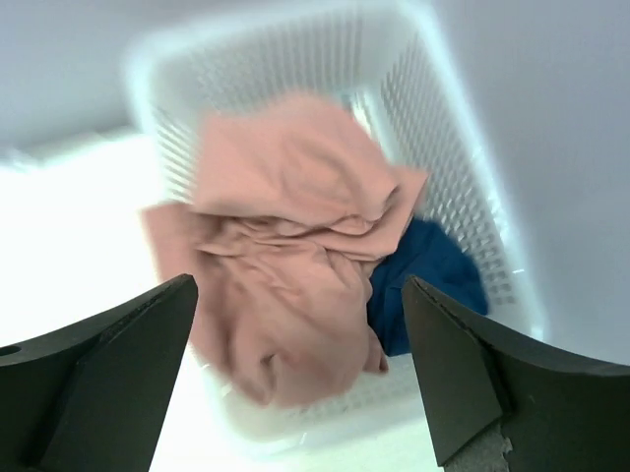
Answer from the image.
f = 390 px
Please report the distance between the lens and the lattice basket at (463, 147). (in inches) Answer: roughly 12.8 inches
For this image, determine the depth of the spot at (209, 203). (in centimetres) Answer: roughly 28.8 centimetres
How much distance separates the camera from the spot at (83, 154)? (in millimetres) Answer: roughly 437 millimetres
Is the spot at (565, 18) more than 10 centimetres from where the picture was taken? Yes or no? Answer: yes
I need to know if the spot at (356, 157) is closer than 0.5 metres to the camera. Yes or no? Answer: yes
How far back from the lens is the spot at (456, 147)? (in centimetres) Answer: roughly 33.3 centimetres
